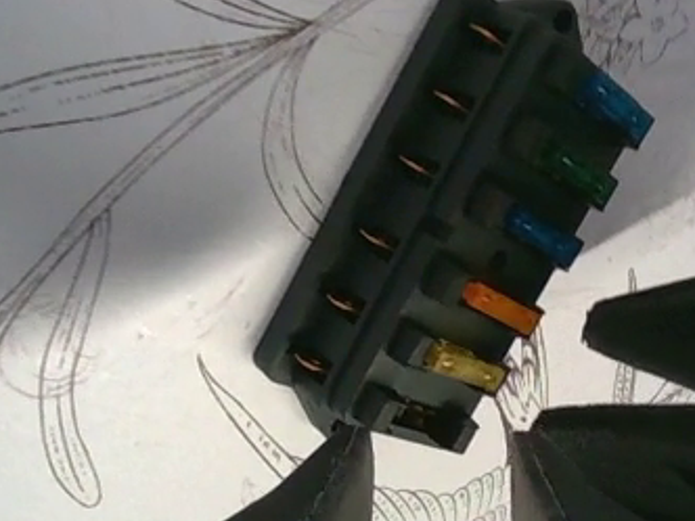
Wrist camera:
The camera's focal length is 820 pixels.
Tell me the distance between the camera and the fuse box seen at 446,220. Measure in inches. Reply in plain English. Approximately 6.6 inches.
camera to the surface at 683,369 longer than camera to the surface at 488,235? Yes
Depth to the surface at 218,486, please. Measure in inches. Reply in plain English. I'd say 7.7 inches.
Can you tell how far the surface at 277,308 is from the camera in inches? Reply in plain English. Roughly 7.3 inches.
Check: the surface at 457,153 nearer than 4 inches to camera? No
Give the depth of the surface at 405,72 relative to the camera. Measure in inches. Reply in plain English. Its depth is about 7.0 inches.
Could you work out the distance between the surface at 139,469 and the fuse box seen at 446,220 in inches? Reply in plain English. Around 3.4 inches.
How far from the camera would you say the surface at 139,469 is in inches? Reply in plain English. 7.3 inches.
